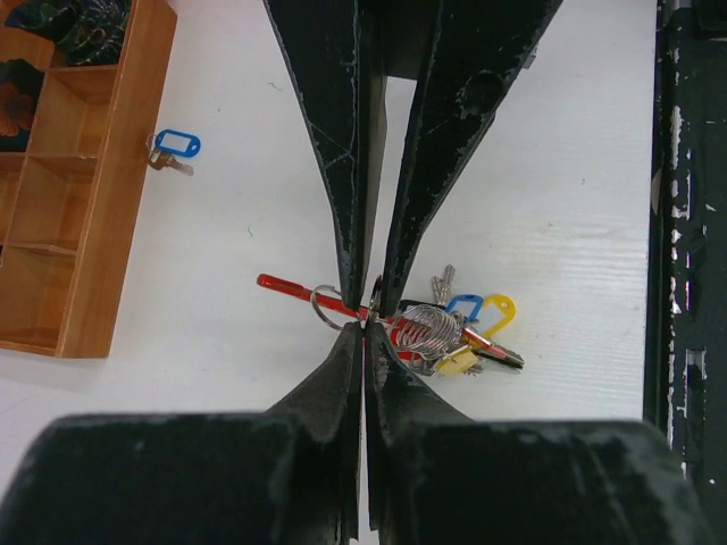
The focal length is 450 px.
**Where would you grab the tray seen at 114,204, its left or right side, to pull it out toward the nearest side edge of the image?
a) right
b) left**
b

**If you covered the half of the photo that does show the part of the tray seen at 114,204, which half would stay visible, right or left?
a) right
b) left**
a

